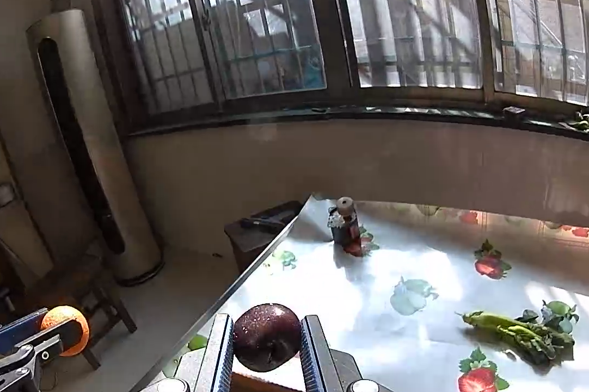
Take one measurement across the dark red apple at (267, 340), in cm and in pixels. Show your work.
True size ≈ 2.5 cm
Opposite edges: (267, 303), (267, 371)
Size in the image = 371 − 303 = 68 px
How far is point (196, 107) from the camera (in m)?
1.70
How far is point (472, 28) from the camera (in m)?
0.88
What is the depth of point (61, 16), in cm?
124.4
